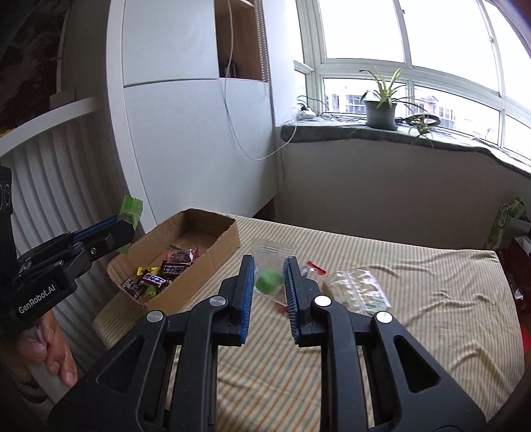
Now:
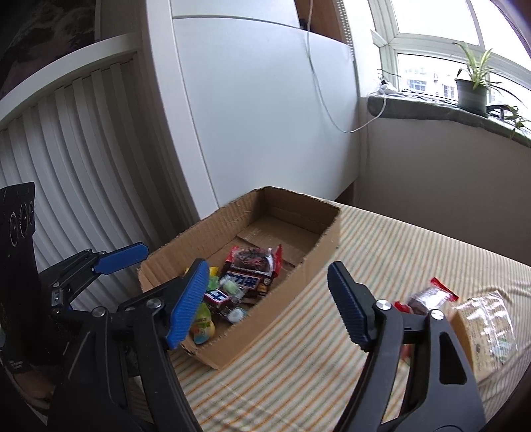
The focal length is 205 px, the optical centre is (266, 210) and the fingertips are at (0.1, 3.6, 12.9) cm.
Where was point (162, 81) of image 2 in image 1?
[117, 137]
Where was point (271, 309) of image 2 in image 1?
[189, 283]
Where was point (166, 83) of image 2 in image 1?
[119, 138]
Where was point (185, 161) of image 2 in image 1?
[134, 195]
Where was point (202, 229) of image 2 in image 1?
[147, 240]
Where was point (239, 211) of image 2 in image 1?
[171, 227]
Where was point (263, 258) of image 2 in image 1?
[185, 255]
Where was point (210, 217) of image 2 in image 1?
[152, 232]
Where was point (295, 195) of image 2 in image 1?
[208, 213]
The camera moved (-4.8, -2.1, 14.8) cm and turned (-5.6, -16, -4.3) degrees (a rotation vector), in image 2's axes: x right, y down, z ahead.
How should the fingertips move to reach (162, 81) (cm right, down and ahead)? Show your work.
Match in image 1: (117, 137)
Lens distortion: too large to triangulate
Depth by eye ≈ 19.7 cm
Right of the camera ≈ -13.1 cm
Down from the camera ≈ -16.2 cm
From the fingertips = (right, down, depth) - fingertips = (-13.1, -16.2, 19.7) - (0.1, 3.6, 12.9) = (-13.2, -19.8, 6.8) cm
Would the fingertips close on that exact spot? no
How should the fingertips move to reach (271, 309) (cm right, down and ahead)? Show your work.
Match in image 1: (189, 283)
Lens distortion: small
Without the rotation = (189, 283) rotated by (5.6, 16, 4.3) degrees = (247, 254)
Shift in y = 254 - 309 = -55 px
Pixels from centre = 254 - 210 = 44 px
Depth = (focal length * move down - pixels from centre * move ahead) / shift = (205 * (-2.1) - 44 * 14.8) / (-55) = (-430.5 - 651.2) / (-55) = -1081.7 / (-55) = 19.7 cm
Right of the camera ≈ 0.5 cm
Down from the camera ≈ 10.5 cm
From the fingertips = (right, down, depth) - fingertips = (0.5, 10.5, 19.7) - (0.1, 3.6, 12.9) = (0.4, 6.9, 6.8) cm
Would the fingertips close on that exact spot? no
